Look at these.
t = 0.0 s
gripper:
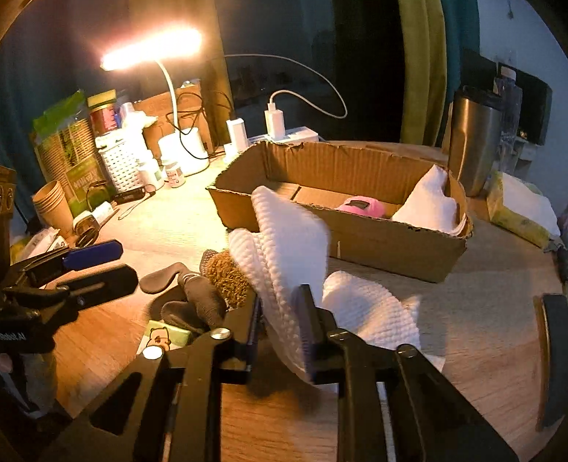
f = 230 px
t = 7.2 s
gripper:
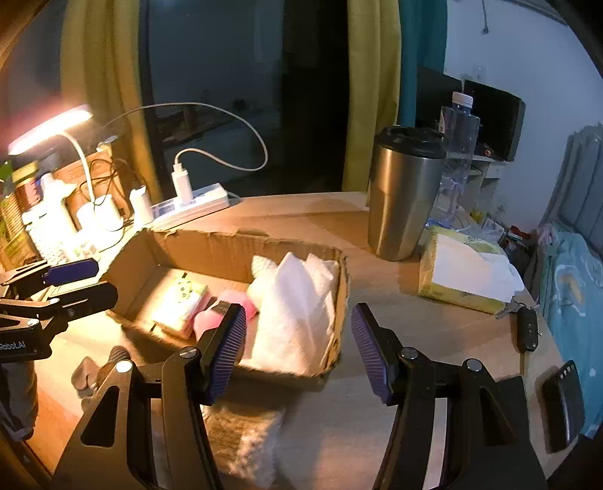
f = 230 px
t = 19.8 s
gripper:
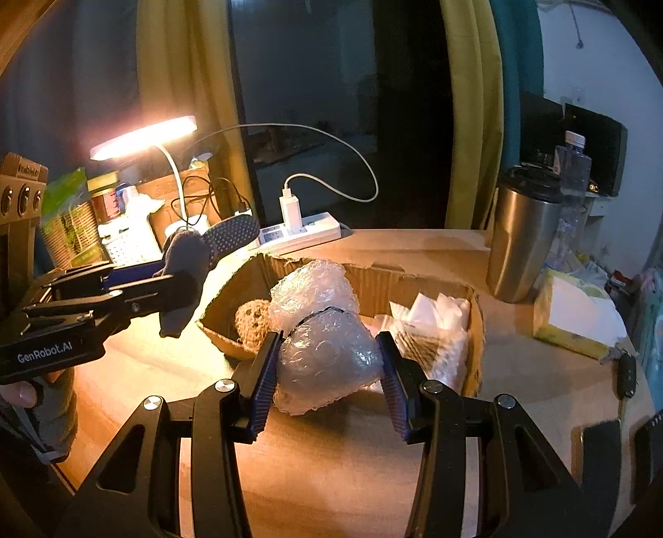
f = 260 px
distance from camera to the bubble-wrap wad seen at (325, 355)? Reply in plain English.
The z-distance from the camera to the bubble-wrap wad seen at (325, 355) is 93 millimeters.
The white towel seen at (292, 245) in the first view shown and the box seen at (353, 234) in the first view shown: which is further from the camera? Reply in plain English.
Comparing the white towel seen at (292, 245) in the first view shown with the box seen at (353, 234) in the first view shown, the object at greater depth is the box.
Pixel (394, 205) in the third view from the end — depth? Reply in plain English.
Pixel (394, 205) in the third view from the end is at a depth of 268 millimeters.
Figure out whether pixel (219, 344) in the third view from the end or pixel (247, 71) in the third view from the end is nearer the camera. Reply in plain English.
When pixel (247, 71) in the third view from the end and pixel (219, 344) in the third view from the end are compared by distance to the camera, the closer is pixel (219, 344) in the third view from the end.
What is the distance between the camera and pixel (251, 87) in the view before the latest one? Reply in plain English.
From the lens, pixel (251, 87) in the view before the latest one is about 619 millimeters away.
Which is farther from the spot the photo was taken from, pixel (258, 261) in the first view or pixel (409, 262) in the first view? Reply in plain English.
Measured from the camera, the farther of pixel (258, 261) in the first view and pixel (409, 262) in the first view is pixel (409, 262) in the first view.
